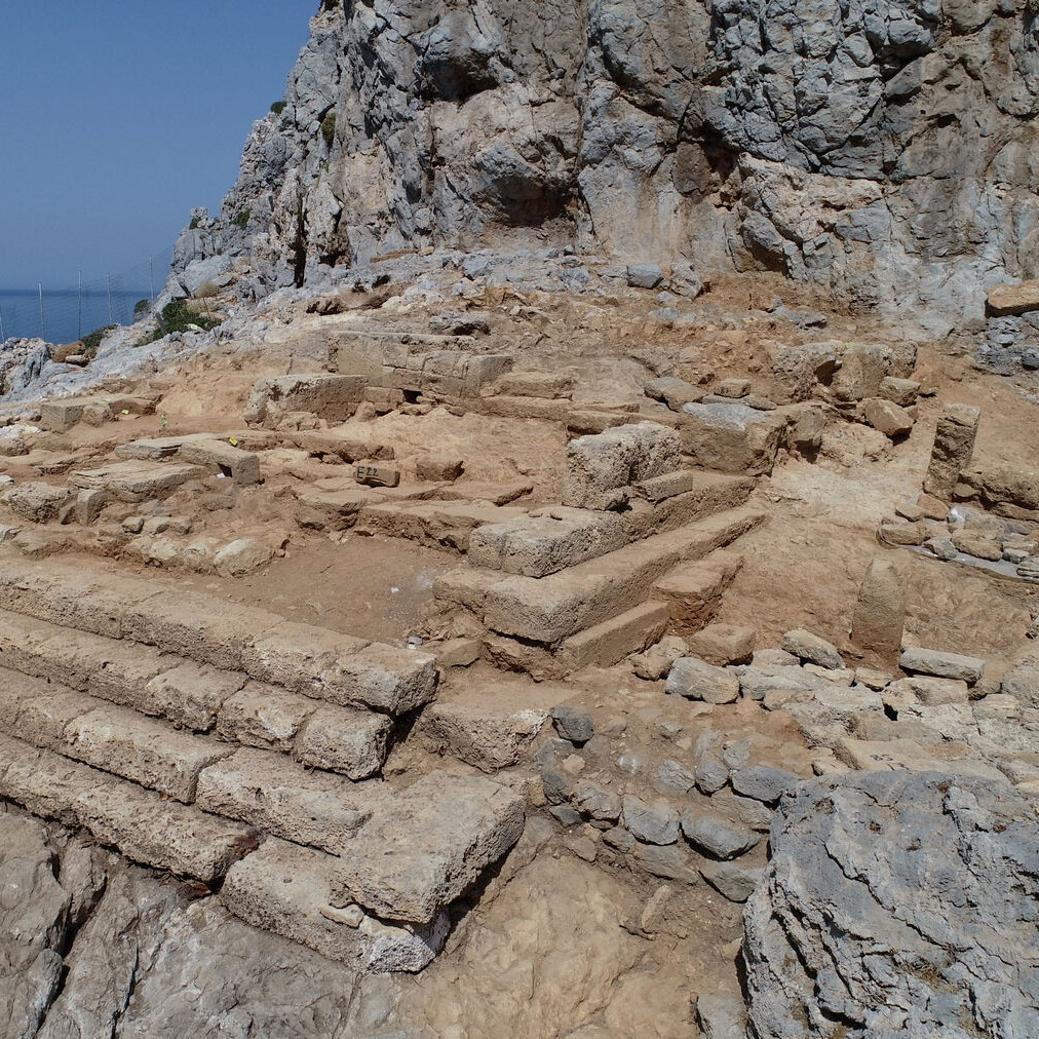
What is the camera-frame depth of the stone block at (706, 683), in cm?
492.6
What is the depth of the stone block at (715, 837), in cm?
401.6
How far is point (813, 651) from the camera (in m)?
5.496
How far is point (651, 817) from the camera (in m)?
4.203
